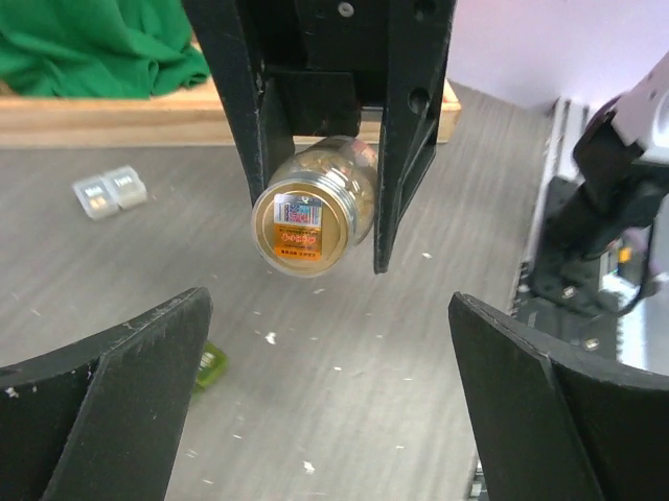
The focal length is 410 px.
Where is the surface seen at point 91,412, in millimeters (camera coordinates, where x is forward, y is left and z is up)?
(76, 46, -30)

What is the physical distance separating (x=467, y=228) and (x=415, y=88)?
32.8 centimetres

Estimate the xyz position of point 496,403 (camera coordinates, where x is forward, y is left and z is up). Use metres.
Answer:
(0.108, -0.043, -0.040)

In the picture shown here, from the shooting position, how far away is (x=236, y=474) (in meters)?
0.29

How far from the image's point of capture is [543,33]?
23.99 inches

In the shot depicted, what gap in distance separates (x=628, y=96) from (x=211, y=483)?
1.481ft

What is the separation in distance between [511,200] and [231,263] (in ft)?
1.12

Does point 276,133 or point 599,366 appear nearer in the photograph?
point 599,366

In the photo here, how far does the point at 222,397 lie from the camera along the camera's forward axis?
0.32 meters

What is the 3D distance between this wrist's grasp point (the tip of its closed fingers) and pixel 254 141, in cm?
8.0

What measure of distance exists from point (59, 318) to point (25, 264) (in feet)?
0.23

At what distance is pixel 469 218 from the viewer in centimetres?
47.2

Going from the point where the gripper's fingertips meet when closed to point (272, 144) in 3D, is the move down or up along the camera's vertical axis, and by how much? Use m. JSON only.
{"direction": "up", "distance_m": 0.067}

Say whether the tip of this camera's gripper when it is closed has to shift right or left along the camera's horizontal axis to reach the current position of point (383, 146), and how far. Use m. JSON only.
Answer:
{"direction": "right", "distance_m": 0.023}

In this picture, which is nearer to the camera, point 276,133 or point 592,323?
point 276,133

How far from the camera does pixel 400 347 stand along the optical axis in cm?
36.5

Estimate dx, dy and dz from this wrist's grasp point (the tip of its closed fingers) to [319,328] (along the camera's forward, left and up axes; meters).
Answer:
(0.215, 0.011, -0.051)

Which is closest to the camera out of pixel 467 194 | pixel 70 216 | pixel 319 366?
pixel 319 366

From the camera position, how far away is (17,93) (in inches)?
18.40

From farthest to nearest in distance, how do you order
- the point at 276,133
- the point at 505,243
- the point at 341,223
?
the point at 505,243 > the point at 276,133 > the point at 341,223

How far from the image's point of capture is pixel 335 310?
377 millimetres

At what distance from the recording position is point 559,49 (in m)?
0.61

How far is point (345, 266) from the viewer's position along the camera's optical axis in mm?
407

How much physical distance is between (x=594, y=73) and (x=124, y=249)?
0.70m

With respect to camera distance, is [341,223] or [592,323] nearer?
[341,223]

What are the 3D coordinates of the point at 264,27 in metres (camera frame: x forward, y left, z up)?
(0.174, 0.030, 0.096)

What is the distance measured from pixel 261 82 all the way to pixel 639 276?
478 mm
